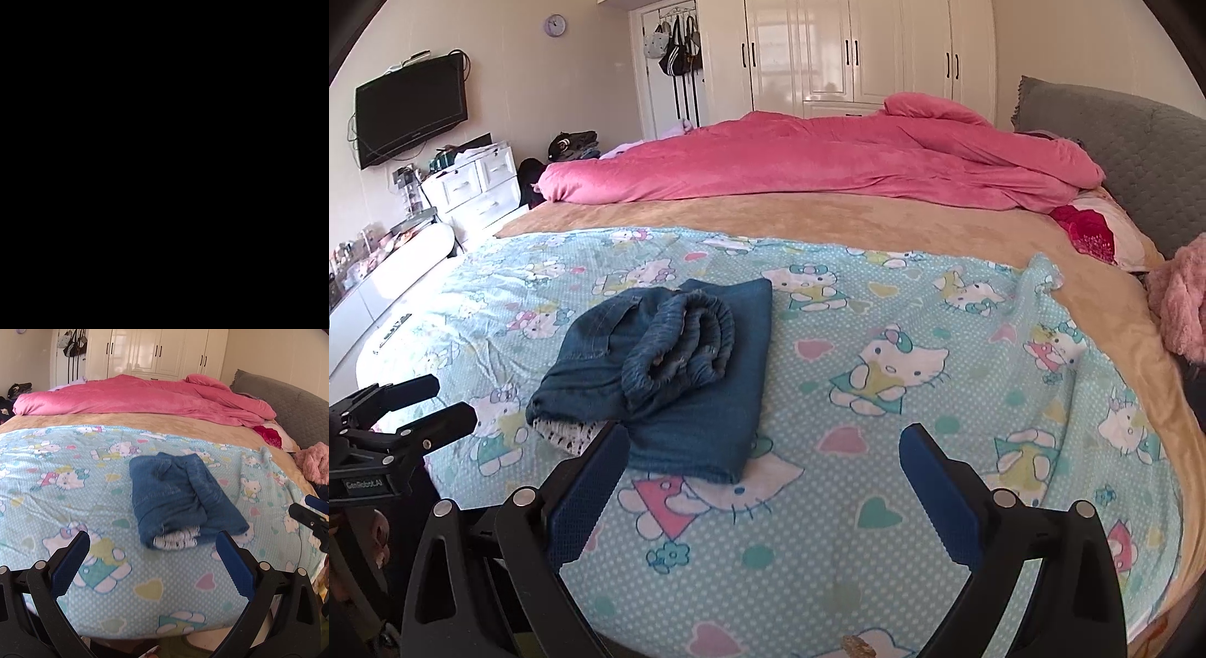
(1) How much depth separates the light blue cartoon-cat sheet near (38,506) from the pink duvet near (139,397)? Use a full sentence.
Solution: Compared with the light blue cartoon-cat sheet near (38,506), the pink duvet near (139,397) is farther from the lens by 46.8 centimetres.
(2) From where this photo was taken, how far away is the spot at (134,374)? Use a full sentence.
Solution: The depth of the spot at (134,374) is 199.4 centimetres.
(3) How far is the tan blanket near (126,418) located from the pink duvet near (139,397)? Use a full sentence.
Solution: A string stretched from the tan blanket near (126,418) to the pink duvet near (139,397) would measure 19.1 centimetres.
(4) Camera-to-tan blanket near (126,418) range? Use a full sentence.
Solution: Measured from the camera, the tan blanket near (126,418) is 60.1 centimetres away.
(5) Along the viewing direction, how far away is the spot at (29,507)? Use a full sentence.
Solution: The z-distance from the camera to the spot at (29,507) is 20.5 centimetres.
